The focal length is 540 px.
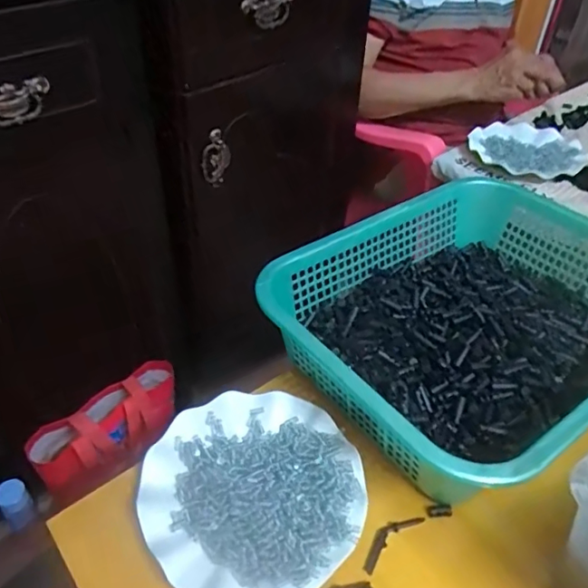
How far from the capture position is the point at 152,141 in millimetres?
731

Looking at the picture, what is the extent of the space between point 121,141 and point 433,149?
0.57 meters

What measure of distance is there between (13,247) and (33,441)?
29.1 centimetres

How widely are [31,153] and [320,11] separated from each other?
0.45 m

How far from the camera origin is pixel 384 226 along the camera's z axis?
2.069 feet

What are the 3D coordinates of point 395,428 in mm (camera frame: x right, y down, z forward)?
(81, 109, 447)

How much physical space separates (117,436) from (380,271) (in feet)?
1.64

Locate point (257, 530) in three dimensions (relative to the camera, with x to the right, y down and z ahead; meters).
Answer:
(-0.029, 0.183, 0.426)

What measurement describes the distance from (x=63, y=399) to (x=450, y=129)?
864 millimetres

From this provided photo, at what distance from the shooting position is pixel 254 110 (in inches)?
30.65

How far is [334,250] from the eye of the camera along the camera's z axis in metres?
0.59

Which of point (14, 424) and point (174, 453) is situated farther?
point (14, 424)

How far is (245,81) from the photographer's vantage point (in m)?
0.75

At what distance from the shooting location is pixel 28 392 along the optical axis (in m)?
0.83

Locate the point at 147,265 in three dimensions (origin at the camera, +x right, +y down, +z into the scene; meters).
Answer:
(-0.233, -0.046, 0.848)

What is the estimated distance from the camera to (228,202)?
0.84 m

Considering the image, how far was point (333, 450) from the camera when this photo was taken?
1.591 feet

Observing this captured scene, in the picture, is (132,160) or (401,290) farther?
(132,160)

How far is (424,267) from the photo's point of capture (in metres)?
0.67

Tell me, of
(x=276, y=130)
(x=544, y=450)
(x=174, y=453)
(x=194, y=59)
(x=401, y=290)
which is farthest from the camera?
(x=276, y=130)

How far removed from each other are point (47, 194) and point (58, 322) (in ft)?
0.79

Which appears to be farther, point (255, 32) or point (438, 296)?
point (255, 32)

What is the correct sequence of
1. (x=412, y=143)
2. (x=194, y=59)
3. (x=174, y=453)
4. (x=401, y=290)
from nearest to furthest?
1. (x=174, y=453)
2. (x=401, y=290)
3. (x=194, y=59)
4. (x=412, y=143)
